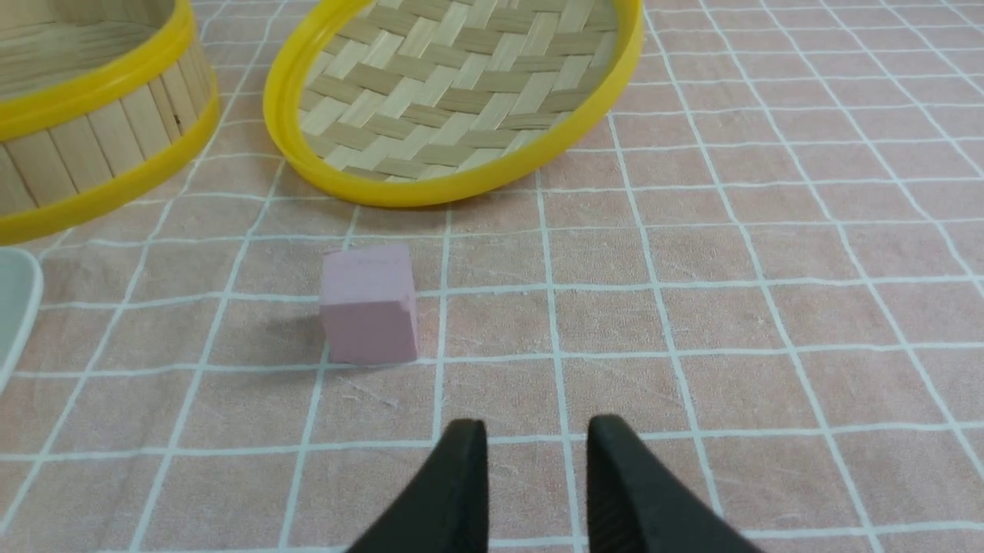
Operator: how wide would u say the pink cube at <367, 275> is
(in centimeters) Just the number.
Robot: 3.6
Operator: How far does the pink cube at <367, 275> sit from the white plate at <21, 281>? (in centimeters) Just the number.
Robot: 15.0
